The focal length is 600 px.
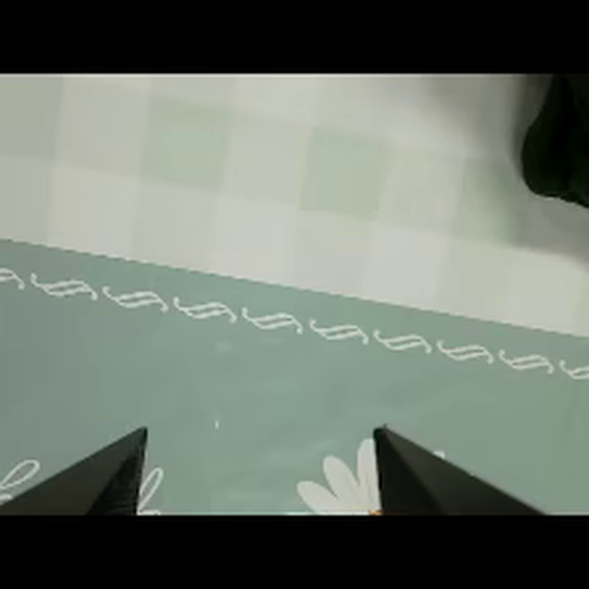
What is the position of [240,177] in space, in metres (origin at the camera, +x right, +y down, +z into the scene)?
(-0.008, -0.076, 0.306)

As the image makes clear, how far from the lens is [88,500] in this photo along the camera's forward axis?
0.473 ft

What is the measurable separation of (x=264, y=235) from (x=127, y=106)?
0.092 metres

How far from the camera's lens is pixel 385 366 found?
1.098 ft

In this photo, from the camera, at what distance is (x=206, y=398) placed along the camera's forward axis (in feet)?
1.083

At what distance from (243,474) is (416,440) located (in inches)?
3.99

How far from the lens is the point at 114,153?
11.74 inches

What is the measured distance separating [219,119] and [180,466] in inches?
7.36

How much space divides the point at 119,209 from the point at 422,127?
0.160m

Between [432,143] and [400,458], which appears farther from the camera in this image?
[432,143]

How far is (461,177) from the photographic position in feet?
1.043

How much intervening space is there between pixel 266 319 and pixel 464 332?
111mm

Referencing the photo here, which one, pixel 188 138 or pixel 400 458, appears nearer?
pixel 400 458

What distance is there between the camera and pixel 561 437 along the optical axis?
35.6cm

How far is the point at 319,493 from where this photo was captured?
0.348m

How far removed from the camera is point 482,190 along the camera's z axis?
1.052 ft

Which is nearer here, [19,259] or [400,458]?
[400,458]

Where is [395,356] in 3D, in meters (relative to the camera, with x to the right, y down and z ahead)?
(0.078, 0.016, 0.334)

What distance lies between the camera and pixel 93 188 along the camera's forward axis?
0.301 m

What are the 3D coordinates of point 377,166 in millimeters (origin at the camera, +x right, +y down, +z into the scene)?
(63, -83, 312)

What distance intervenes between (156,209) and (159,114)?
46 mm
